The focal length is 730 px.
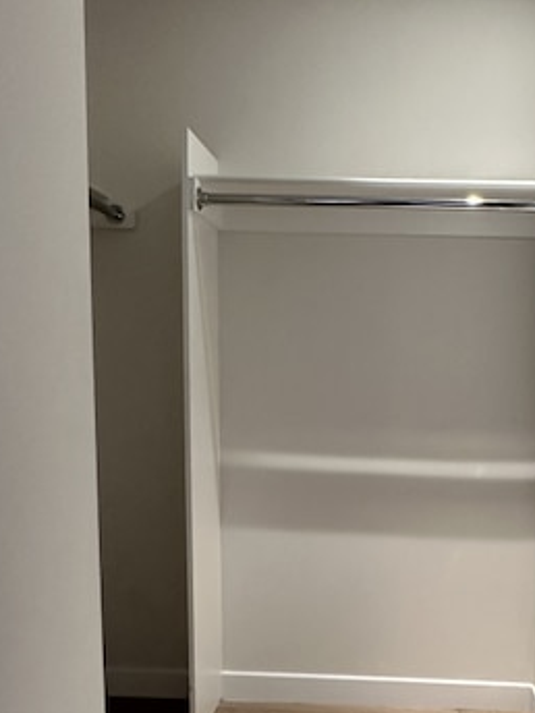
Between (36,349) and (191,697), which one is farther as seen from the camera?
(191,697)

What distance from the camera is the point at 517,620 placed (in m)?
2.49

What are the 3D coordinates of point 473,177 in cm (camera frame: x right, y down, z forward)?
(73, -60, 252)

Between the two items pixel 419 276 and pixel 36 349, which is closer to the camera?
pixel 36 349

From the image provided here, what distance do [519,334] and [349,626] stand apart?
1237mm

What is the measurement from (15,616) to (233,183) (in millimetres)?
1558

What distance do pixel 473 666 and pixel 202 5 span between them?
2.52 metres

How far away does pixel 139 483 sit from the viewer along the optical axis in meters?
2.71

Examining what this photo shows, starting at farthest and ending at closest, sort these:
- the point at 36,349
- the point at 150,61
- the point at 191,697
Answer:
the point at 150,61 > the point at 191,697 > the point at 36,349

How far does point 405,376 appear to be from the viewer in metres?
2.54

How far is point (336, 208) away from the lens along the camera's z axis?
2.44 meters

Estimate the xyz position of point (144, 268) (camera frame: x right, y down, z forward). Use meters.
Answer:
(-0.41, -0.29, 2.69)

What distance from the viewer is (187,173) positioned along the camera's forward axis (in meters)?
2.25

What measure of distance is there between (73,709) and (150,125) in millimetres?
1976

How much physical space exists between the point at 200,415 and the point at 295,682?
1.11 m

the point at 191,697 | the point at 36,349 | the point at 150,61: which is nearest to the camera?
the point at 36,349

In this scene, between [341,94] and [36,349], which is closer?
[36,349]

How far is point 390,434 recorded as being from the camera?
8.38ft

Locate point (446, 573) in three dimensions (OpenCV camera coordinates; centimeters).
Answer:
(67, 80, 252)

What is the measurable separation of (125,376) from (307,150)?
1.02m

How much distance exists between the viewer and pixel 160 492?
270 cm

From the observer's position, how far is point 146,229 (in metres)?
2.70

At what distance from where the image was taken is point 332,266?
259 cm
